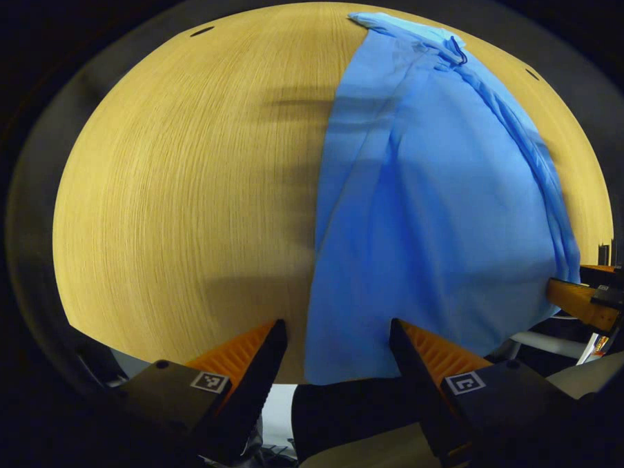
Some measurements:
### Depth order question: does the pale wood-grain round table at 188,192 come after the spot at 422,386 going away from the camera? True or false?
true

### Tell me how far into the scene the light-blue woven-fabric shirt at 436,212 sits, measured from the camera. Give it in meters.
0.141 m, roughly.

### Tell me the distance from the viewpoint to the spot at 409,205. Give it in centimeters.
It's roughly 14.0 cm from the lens.

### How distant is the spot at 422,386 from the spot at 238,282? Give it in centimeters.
About 13.0 cm apart.

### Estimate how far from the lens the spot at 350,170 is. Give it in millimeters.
Depth: 144 mm.

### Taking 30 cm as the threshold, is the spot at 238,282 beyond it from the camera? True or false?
false

